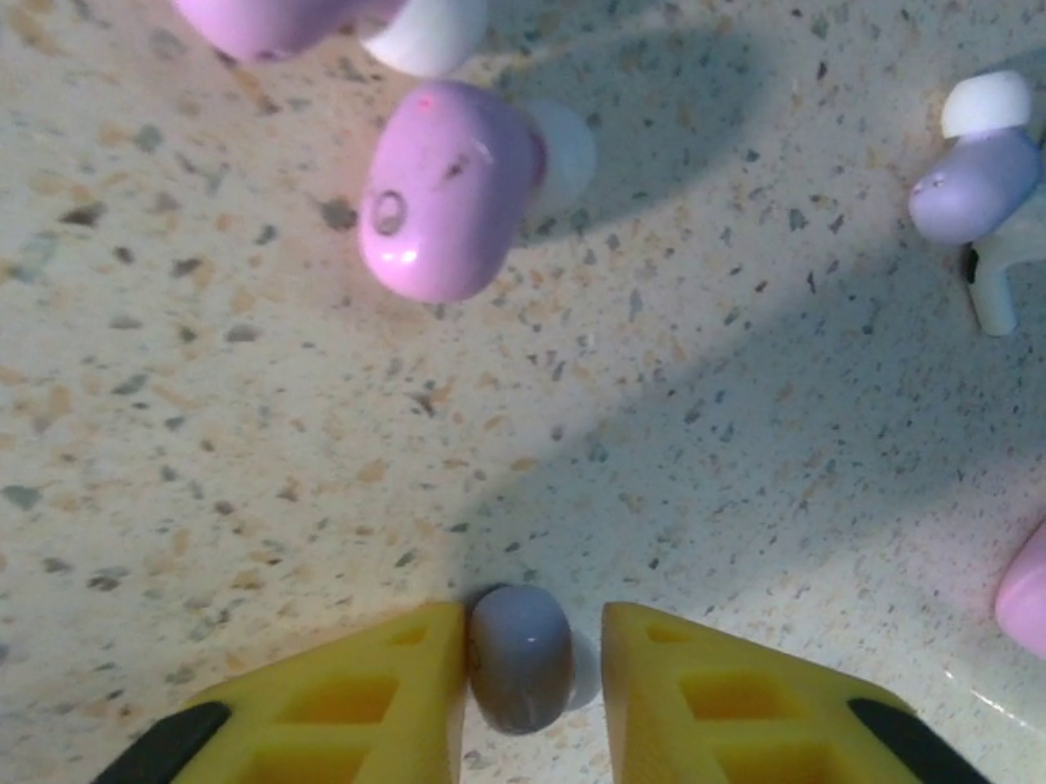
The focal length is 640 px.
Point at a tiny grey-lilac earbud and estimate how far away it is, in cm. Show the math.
Location: (520, 659)
Opposite edges: (494, 584), (554, 720)
Size in the image = √((554 - 494)² + (720 - 584)²) = 149 px
Actual size ≈ 2.0 cm
Distance = focal length × actual size / size in the image = 640 × 2.0 / 149 = 8.6 cm
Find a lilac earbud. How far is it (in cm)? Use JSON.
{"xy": [976, 183], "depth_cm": 10.0}
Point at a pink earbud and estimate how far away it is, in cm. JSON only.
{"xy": [450, 187], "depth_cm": 5.8}
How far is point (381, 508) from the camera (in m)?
0.082
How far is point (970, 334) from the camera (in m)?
0.136
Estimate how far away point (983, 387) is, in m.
0.147
